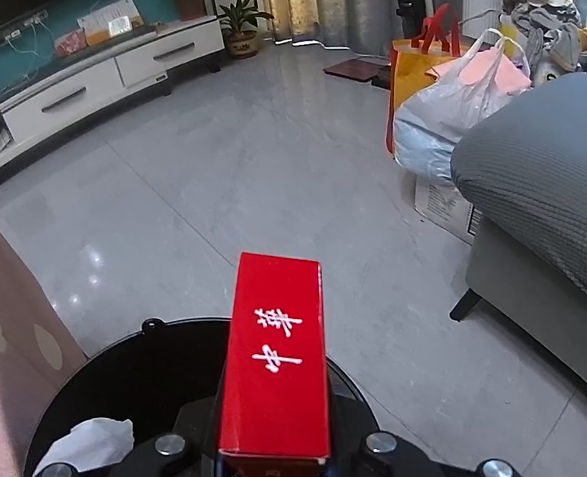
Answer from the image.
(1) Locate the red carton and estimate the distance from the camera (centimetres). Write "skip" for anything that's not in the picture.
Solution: (277,368), 8.5 cm
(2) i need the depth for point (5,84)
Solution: 144.1 cm.
